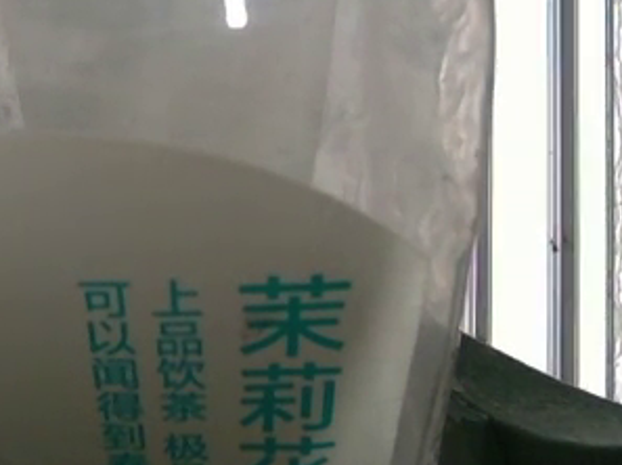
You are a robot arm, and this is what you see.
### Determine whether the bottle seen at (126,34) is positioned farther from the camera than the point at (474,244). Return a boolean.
false

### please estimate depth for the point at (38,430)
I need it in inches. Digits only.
2.5

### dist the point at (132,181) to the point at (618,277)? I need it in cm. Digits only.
29.0

